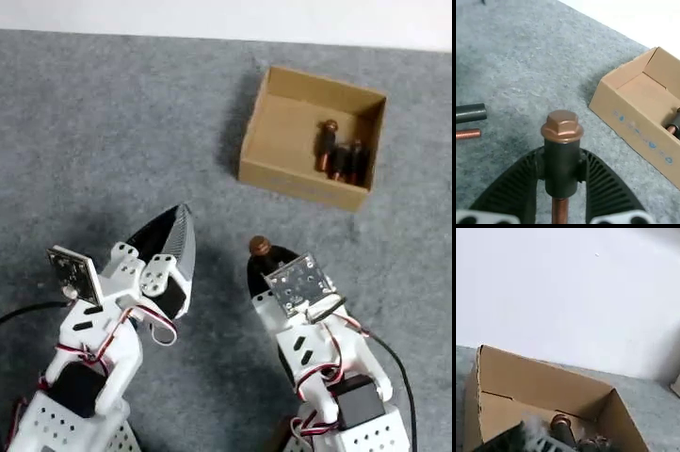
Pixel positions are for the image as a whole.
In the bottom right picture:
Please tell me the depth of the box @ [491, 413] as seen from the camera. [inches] around 15.7 in
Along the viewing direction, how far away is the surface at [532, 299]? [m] around 0.521 m
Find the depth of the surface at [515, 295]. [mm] around 509 mm
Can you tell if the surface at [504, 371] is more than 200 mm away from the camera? yep
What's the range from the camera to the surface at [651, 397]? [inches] around 24.3 in
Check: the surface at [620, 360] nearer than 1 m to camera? yep
